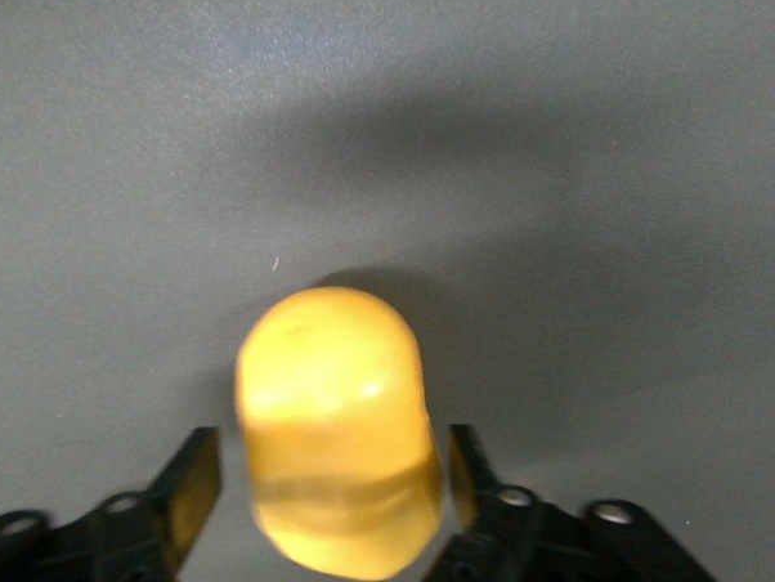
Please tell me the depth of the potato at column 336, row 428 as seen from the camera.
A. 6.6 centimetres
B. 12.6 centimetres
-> B
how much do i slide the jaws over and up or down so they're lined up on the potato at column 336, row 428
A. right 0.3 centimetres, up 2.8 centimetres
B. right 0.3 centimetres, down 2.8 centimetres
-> A
